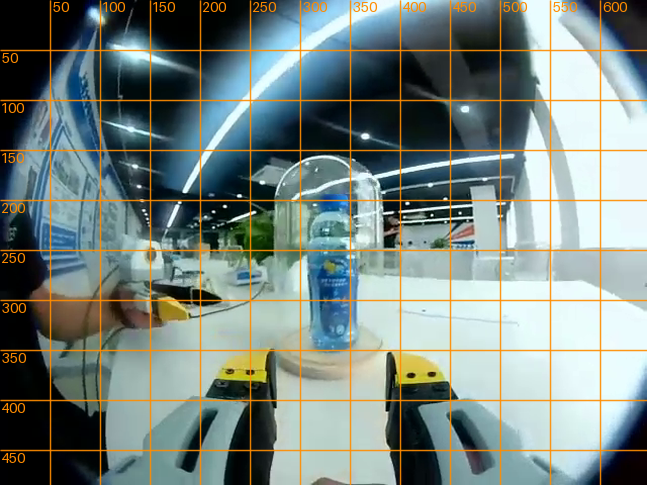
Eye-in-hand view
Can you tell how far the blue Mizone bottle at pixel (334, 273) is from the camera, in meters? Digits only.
0.25

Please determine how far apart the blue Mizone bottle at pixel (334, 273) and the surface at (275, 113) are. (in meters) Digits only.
3.10

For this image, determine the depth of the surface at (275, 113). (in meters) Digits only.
2.52

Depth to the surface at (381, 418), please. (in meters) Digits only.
0.14

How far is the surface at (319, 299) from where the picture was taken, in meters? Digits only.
0.26

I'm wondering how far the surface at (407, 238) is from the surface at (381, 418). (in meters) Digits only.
5.21

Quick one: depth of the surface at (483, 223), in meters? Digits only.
3.99

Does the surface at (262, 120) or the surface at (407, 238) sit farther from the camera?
surface at (407, 238)

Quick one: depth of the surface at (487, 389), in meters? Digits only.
0.14

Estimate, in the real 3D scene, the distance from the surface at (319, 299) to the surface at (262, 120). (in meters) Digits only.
3.25

